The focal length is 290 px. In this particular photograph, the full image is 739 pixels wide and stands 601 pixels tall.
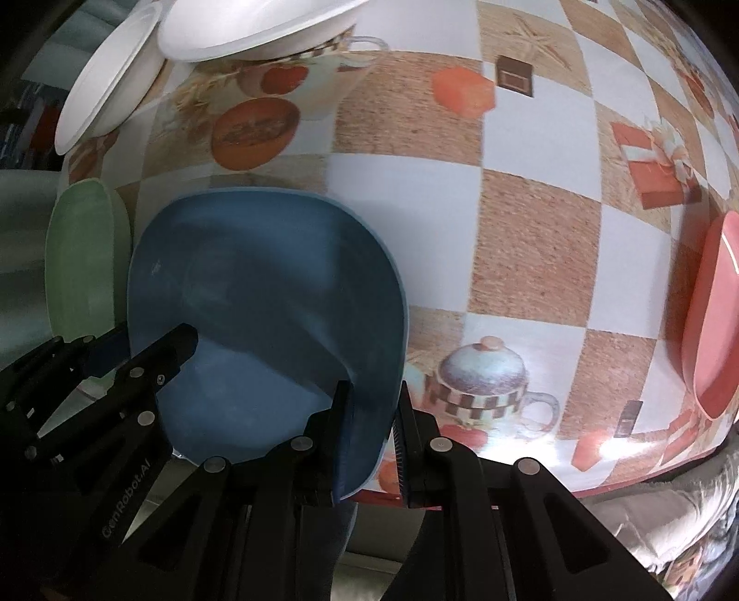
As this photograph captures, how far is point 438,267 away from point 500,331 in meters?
0.04

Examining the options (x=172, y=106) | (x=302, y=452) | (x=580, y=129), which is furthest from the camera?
(x=172, y=106)

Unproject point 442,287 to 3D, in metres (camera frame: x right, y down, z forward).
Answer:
(0.032, -0.011, 0.127)

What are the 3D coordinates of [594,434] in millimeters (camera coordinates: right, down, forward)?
(141, 77, 126)

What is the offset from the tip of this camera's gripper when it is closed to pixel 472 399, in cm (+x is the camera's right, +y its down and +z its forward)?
(5.0, 0.8, 0.4)

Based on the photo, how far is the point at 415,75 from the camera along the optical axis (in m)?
0.11

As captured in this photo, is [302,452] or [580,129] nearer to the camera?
[302,452]

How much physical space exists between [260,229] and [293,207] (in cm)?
1.9

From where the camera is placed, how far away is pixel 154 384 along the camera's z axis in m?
0.09

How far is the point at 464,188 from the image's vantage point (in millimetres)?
119

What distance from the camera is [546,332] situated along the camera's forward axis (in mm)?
124

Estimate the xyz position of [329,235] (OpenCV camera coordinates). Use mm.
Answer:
(-17, -32, 113)

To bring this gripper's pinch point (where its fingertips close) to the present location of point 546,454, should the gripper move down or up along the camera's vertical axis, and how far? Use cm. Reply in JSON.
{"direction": "down", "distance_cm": 4.8}

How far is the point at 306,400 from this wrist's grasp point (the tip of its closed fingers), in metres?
0.04

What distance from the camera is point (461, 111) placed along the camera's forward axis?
0.366 ft

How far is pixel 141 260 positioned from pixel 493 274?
0.17 meters

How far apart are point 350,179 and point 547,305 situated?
0.11 metres

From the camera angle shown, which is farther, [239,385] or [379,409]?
[239,385]

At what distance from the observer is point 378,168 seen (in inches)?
4.81

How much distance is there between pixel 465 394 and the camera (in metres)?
0.13

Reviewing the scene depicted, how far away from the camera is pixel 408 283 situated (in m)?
0.13

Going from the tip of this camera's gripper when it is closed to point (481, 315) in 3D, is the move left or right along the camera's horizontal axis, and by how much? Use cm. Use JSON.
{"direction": "right", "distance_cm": 5.0}

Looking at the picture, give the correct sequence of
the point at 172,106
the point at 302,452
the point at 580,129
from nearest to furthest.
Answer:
the point at 302,452 → the point at 580,129 → the point at 172,106

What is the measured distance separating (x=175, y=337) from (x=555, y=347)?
0.619ft

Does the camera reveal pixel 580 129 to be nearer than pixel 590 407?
Yes

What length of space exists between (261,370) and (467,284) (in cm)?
10.9

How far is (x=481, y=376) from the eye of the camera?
13.0 centimetres
